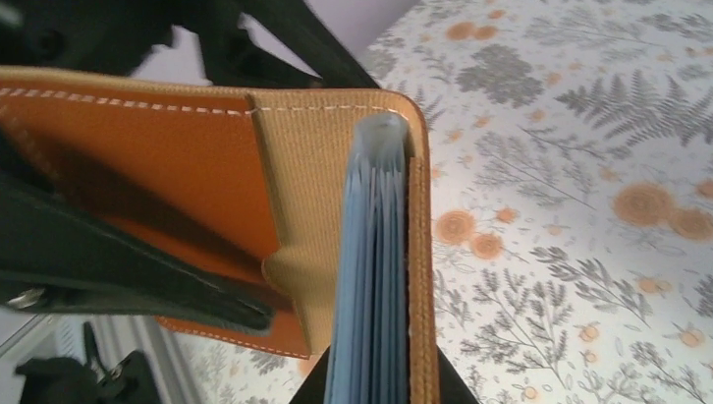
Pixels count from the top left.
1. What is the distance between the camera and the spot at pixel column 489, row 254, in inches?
About 15.9 in from the camera.
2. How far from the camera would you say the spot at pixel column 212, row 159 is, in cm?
Approximately 11.1 cm.
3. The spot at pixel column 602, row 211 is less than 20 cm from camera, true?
No
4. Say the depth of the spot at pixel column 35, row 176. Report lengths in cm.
12.0 cm from the camera.
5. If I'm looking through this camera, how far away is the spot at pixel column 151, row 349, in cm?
That's 52.0 cm.
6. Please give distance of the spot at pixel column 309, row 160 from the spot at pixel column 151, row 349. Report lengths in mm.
Roughly 514 mm.
